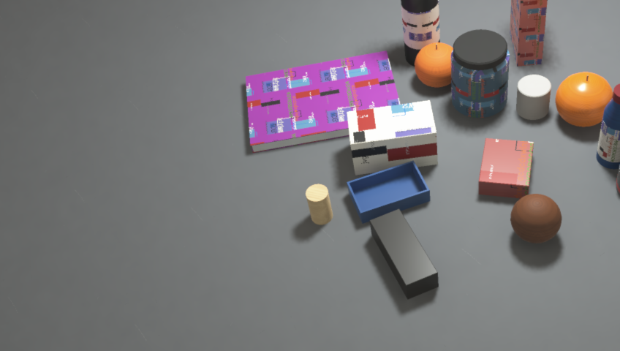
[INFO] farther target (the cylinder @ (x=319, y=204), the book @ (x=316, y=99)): The book
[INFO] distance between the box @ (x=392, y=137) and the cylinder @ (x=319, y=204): 14.8 centimeters
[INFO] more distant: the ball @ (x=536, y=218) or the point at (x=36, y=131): The point at (x=36, y=131)
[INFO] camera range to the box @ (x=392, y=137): 116.8 centimeters
